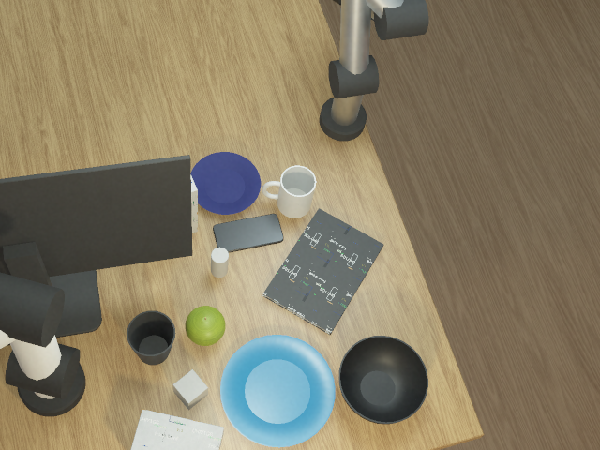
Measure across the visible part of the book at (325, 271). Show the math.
True size ≈ 16.3 cm
Endpoints: (290, 250), (356, 290)
Apparent size = √((356 − 290)² + (290 − 250)²) = 77 px
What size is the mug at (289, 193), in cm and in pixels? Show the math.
True size ≈ 10.7 cm
Endpoints: (277, 206), (312, 172)
Apparent size = √((312 − 277)² + (206 − 172)²) = 49 px
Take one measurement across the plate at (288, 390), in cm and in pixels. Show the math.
True size ≈ 22.6 cm
Endpoints: (220, 390), (335, 390)
Apparent size = 335 − 220 = 115 px
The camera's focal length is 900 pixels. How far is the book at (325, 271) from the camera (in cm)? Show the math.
Depth = focal length × true size / apparent size = 900 × 16.3 / 77 = 190.5 cm
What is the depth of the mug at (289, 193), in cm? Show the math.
Depth = focal length × true size / apparent size = 900 × 10.7 / 49 = 196.5 cm
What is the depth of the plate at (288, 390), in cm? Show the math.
Depth = focal length × true size / apparent size = 900 × 22.6 / 115 = 176.9 cm
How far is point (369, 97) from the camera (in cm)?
313.9
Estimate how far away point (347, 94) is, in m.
1.90
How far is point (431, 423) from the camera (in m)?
1.79
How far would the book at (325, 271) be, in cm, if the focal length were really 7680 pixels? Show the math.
Depth = focal length × true size / apparent size = 7680 × 16.3 / 77 = 1625.8 cm
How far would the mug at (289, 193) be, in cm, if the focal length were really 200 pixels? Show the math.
Depth = focal length × true size / apparent size = 200 × 10.7 / 49 = 43.7 cm
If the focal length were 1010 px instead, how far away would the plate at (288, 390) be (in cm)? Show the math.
Depth = focal length × true size / apparent size = 1010 × 22.6 / 115 = 198.5 cm
